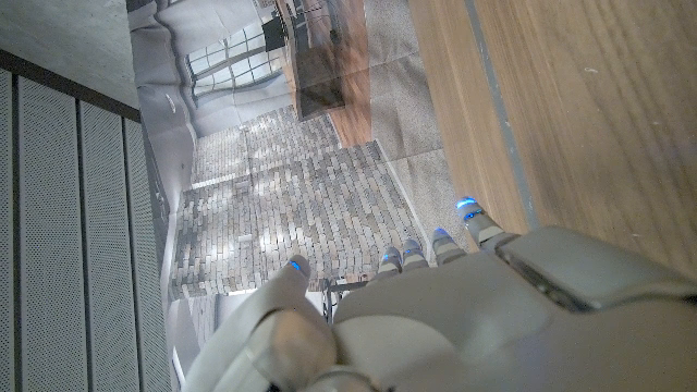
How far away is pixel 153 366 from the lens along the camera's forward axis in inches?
50.15

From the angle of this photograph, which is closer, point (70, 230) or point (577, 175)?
point (577, 175)

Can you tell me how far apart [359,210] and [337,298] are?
0.654 ft

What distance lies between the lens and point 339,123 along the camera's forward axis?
580 millimetres

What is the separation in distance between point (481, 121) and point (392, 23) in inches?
16.34

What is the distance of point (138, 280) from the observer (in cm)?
129.6

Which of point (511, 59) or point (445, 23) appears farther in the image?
point (445, 23)

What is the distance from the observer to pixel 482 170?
1.029 ft

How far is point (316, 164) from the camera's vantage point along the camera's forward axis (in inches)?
23.35

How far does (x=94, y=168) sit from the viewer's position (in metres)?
1.21

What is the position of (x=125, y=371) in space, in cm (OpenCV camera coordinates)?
(-108.1, 72.6, 116.5)

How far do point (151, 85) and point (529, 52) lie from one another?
95.2 cm

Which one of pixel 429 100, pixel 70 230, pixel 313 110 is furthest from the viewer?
pixel 70 230

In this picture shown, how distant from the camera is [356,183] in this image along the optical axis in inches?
22.35

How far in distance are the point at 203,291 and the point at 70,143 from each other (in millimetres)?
1148

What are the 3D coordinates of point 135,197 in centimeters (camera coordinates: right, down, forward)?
(-121.1, -5.5, 136.5)

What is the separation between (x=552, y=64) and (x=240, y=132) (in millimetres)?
663

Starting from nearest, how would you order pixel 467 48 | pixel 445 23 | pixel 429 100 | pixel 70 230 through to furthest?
pixel 467 48 → pixel 445 23 → pixel 429 100 → pixel 70 230

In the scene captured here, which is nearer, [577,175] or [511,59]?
[577,175]

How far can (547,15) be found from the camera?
0.492 ft

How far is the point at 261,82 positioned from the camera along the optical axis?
644mm

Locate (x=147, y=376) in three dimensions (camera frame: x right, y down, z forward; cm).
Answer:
(-104.1, 79.6, 124.3)

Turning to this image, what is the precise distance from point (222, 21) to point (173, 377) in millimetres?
923
